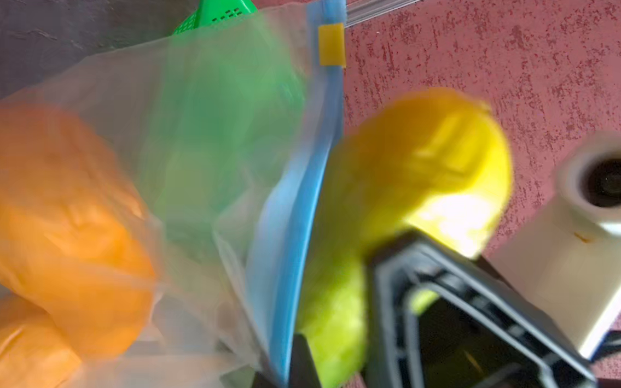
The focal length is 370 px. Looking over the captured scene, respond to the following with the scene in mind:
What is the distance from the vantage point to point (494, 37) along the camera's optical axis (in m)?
0.684

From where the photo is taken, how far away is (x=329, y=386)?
0.111 meters

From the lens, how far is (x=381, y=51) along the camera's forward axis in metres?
0.772

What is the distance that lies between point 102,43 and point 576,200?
441 millimetres

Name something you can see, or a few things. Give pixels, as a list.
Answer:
- yellow slider (330, 44)

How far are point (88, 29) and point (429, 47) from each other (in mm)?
613

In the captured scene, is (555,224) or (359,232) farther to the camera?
(555,224)

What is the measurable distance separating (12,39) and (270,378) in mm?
380

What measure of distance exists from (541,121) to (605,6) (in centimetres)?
19.9

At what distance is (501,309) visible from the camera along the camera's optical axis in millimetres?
106

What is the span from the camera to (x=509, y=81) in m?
0.681

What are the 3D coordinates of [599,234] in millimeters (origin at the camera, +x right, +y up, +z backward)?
(110, -13, -152)

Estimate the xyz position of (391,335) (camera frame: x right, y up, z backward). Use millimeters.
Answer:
(19, -31, -95)

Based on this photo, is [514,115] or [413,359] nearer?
[413,359]

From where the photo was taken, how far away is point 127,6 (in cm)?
41.8

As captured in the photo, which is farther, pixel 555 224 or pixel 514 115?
pixel 514 115

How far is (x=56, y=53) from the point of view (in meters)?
0.337

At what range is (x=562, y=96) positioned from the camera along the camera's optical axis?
0.650 metres
